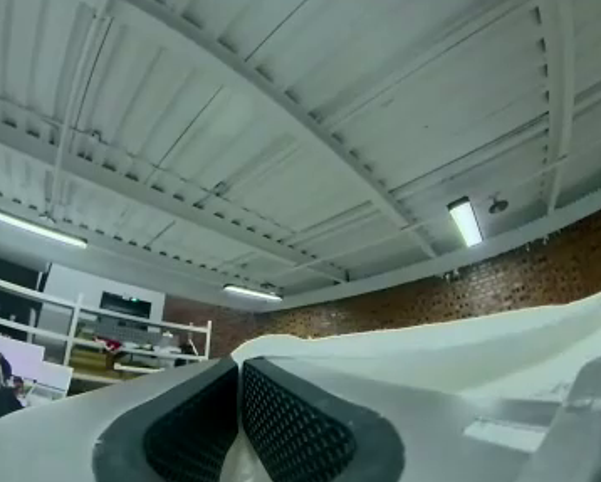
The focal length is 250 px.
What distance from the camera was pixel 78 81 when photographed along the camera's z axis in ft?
2.719

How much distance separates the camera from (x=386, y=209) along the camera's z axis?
2.403 metres

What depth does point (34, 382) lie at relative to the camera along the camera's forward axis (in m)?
1.402

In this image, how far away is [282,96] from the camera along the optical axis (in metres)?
1.383

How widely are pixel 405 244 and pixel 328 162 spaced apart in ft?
7.700

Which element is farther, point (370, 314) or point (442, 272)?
point (370, 314)

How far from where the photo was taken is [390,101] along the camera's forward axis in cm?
157.2

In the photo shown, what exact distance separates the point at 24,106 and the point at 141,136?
3.255 ft

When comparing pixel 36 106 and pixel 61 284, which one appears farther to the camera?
pixel 61 284

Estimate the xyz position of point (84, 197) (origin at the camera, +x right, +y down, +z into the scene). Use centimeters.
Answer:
(-230.4, -45.7, 207.2)

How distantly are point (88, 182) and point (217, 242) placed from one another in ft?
6.010

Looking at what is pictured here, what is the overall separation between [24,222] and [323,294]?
453.8 cm

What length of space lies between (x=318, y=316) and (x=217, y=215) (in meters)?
2.847

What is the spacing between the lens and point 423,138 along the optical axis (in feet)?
6.219

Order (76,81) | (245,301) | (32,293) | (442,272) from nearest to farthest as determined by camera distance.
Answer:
(76,81) → (32,293) → (442,272) → (245,301)

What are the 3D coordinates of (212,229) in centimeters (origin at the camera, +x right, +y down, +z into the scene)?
(-91.6, -11.8, 254.2)

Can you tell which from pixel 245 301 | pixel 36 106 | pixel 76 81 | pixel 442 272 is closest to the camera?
pixel 76 81

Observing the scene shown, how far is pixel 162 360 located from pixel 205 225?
236.2cm

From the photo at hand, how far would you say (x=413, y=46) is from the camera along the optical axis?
1217mm

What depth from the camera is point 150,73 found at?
3.693 ft

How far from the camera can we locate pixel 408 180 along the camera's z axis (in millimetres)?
2369

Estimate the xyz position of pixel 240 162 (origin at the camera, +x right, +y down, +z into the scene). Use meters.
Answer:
(-0.460, -0.636, 1.928)

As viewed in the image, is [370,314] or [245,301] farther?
[245,301]
